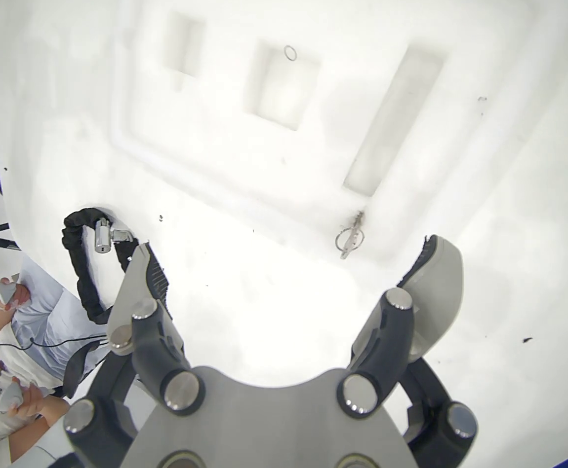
[request] If I'm looking through this camera, how far away is the foam tray at pixel x=218, y=166? Answer in a sentence.
[reply] From the viewpoint of this photo, the foam tray at pixel x=218, y=166 is 20.0 cm away.
[request] which is nearer, the point at x=260, y=178 or the point at x=98, y=139
Answer in a sentence.
[reply] Out of the point at x=260, y=178 and the point at x=98, y=139, closest to the camera is the point at x=260, y=178.
[request] Hey, which is nearer the camera, the small key at pixel x=351, y=239 or the point at x=177, y=210? Answer in a sentence.
[reply] Checking the small key at pixel x=351, y=239 against the point at x=177, y=210, the one with less depth is the small key at pixel x=351, y=239.
[request] Is it the case that the point at x=46, y=26 is closer to the camera than the point at x=464, y=93? Yes or no?
[reply] no
